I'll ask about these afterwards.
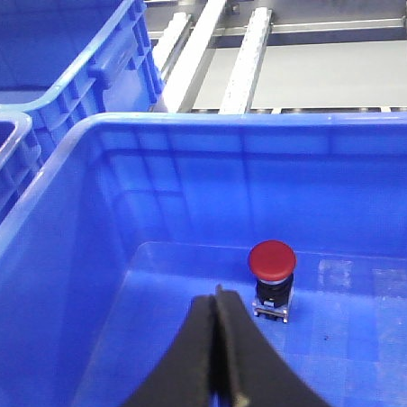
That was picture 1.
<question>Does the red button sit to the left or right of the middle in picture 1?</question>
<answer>right</answer>
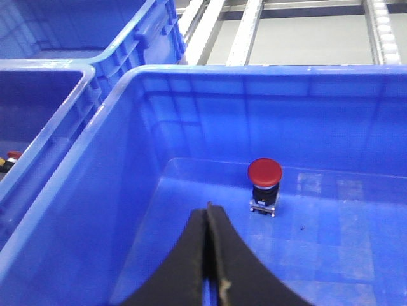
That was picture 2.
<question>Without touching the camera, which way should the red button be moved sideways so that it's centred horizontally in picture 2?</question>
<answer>left</answer>
